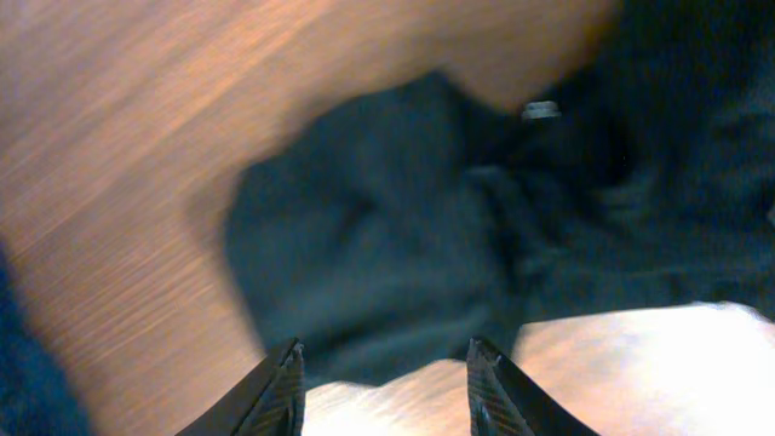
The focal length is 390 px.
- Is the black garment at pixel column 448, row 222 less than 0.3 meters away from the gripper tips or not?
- yes
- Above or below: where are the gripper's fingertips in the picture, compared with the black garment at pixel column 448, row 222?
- below
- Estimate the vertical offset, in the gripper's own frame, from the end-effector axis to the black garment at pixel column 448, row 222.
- 0.047 meters down
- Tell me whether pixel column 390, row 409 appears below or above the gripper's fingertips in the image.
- below
